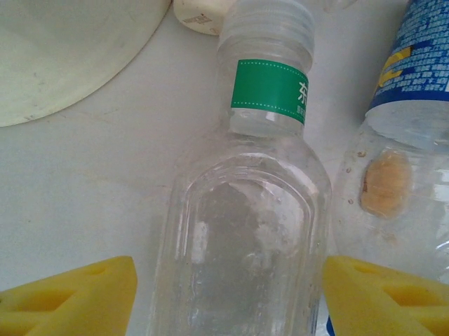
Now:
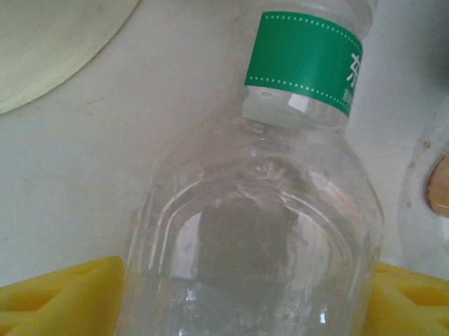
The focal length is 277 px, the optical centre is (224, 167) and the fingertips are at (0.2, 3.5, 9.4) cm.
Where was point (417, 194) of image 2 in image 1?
[353, 193]
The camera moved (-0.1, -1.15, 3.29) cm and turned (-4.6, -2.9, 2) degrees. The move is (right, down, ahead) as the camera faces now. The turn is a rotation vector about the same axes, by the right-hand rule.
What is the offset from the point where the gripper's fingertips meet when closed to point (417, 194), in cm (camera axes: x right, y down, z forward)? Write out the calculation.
In image 1: (353, 193)
Lens distortion: small
Corrected for the turn = (353, 193) rotated by (4.6, 2.9, -2) degrees = (370, 166)
Parallax in x = 370 − 417 = -47 px
Pixels from centre = 370 − 224 = 146 px
Depth = (focal length × move right − pixels from centre × move ahead) / parallax = (277 × (-0.1) − 146 × 3.29) / (-47) = (-27.7 − 480.34) / (-47) = -508.04 / (-47) = 10.8 cm
Right of the camera = (x − centre x) × depth / focal length = (417 − 224) × 10.8 / 277 = 7.5 cm
Down from the camera = (y − centre y) × depth / focal length = (194 − 167) × 10.8 / 277 = 1.1 cm
From the fingertips = (right, down, depth) − fingertips = (7.5, 1.1, 10.8) − (0.2, 3.5, 9.4) = (7.3, -2.4, 1.4) cm
Between the fingers? no
